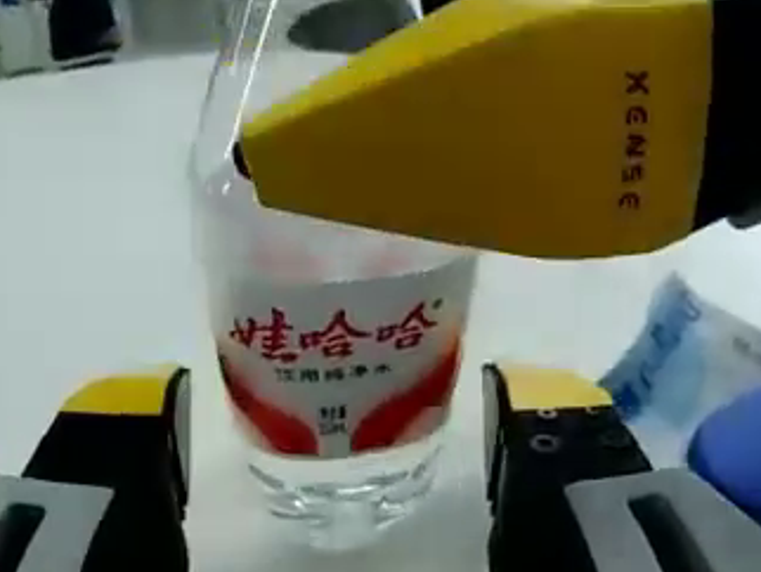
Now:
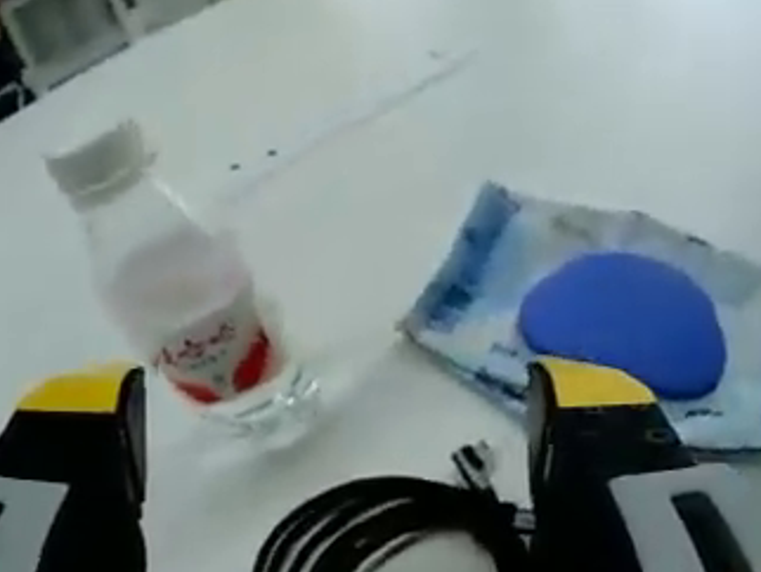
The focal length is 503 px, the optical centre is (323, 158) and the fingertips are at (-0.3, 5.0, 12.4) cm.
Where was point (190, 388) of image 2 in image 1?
[264, 415]
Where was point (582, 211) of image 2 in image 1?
out of view
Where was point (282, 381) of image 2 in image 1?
[413, 455]
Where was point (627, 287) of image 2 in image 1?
out of view
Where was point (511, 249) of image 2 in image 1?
[688, 363]
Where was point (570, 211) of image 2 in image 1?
[751, 332]
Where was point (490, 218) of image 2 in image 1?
[673, 319]
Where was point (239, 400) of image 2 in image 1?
[340, 462]
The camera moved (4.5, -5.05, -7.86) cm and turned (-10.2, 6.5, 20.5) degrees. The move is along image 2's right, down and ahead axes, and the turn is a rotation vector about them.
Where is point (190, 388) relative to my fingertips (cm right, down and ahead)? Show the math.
Same point in image 1: (264, 415)
Lens distortion: too large to triangulate
Estimated depth ~ 17.1 cm
Right of the camera ~ -5.0 cm
Down from the camera ~ 8.7 cm
Offset = (right, down, depth) - fingertips = (-5.0, 8.7, 17.1) - (-0.3, 5.0, 12.4) = (-4.7, 3.7, 4.7) cm
Between the fingers? no
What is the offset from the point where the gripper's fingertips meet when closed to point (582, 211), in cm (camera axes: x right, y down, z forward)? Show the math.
Same point in image 1: out of view, so can't triangulate
Estimated depth ~ 26.1 cm
Right of the camera ~ 14.9 cm
Down from the camera ~ 3.1 cm
Offset = (right, down, depth) - fingertips = (14.9, 3.1, 26.1) - (-0.3, 5.0, 12.4) = (15.2, -1.9, 13.7) cm
Between the fingers? no
